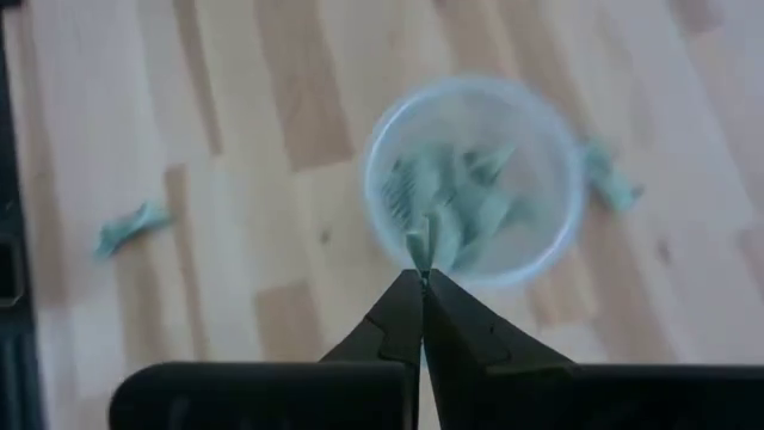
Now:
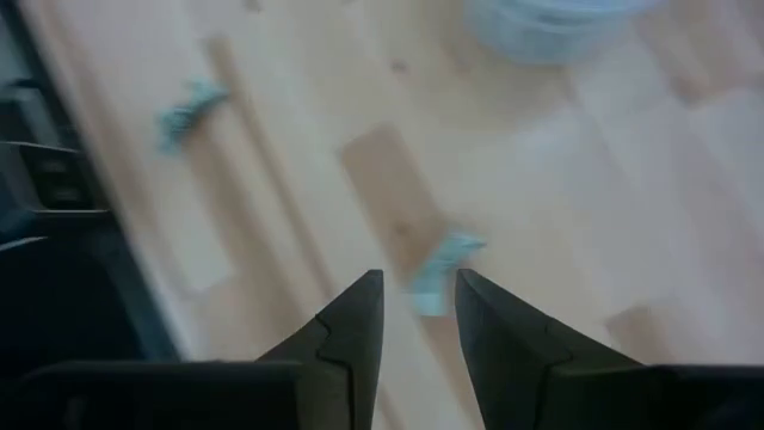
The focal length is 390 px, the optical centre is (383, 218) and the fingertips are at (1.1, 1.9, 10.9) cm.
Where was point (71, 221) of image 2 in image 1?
out of view
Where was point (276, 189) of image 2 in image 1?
[190, 313]
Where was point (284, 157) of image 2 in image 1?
[206, 286]
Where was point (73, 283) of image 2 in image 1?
out of view
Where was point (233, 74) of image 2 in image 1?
[182, 200]
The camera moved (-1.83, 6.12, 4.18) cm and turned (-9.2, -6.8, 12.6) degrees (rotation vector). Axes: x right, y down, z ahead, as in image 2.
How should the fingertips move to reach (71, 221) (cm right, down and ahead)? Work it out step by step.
Match in image 1: out of view, so can't triangulate
Estimated depth ≈ 21.7 cm
Right of the camera ≈ -17.6 cm
Down from the camera ≈ 0.2 cm
Offset = (right, down, depth) - fingertips = (-17.6, 0.2, 21.7) - (1.1, 1.9, 10.9) = (-18.7, -1.7, 10.8) cm
Would closing now pinch that exact spot? no
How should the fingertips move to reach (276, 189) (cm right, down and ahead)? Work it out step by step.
Match in image 1: (190, 313)
Lens distortion: small
Without the rotation = (190, 313) rotated by (9.2, 6.8, -12.6) degrees = (266, 278)
Shift in y = 278 - 189 = 89 px
Pixels from centre = 278 - 218 = 60 px
Depth = (focal length · move down - pixels from centre · move ahead) / shift = (390 · 6.12 - 60 · 4.18) / 89 = (2386.8 - 250.8) / 89 = 2136 / 89 = 24.0 cm
Right of the camera = (x - centre x) · depth / focal length = (276 - 383) · 24.0 / 390 = -6.6 cm
Down from the camera = (y - centre y) · depth / focal length = (189 - 218) · 24.0 / 390 = -1.8 cm
Offset = (right, down, depth) - fingertips = (-6.6, -1.8, 24.0) - (1.1, 1.9, 10.9) = (-7.7, -3.7, 13.1) cm
Would closing now pinch that exact spot? no
